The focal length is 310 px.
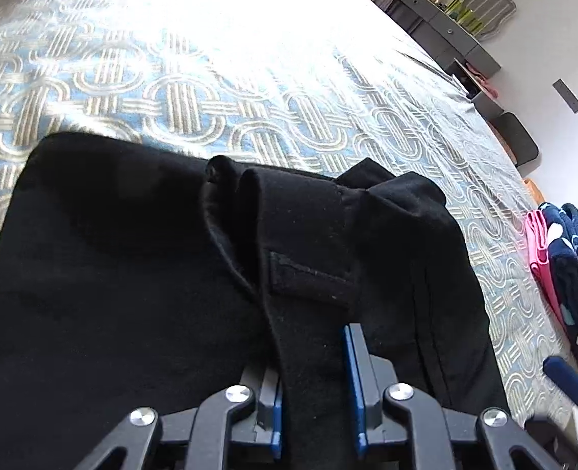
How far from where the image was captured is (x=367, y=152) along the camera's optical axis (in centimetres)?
30.7

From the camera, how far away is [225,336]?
14.2 cm

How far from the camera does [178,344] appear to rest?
0.133m

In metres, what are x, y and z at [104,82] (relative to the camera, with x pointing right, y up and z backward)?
(-0.156, 0.128, -0.208)

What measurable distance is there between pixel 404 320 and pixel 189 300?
5.28 inches

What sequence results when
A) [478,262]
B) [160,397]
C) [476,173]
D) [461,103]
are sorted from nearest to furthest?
[160,397] < [478,262] < [476,173] < [461,103]

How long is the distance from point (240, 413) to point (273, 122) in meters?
0.239

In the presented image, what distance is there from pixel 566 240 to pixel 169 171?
0.535 metres

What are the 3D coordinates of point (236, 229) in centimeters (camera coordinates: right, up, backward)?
(-2.6, 0.3, -15.5)

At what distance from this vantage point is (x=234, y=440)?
2.62 inches

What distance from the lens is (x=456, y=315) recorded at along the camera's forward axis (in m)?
0.209

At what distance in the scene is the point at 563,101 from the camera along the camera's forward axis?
1347 millimetres

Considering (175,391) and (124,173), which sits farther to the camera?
(124,173)

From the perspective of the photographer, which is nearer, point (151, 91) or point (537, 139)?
point (151, 91)

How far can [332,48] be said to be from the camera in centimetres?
42.7

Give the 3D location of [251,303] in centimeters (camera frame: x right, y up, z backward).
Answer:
(-1.9, -3.3, -15.1)

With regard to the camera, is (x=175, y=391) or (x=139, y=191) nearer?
(x=175, y=391)

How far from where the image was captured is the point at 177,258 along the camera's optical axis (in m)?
0.152

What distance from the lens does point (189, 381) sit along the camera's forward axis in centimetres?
12.4

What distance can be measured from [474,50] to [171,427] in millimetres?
2268

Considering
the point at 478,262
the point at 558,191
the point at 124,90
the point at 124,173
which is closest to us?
the point at 124,173

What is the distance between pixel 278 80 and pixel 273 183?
0.687ft

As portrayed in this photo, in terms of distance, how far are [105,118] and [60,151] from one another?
71 millimetres
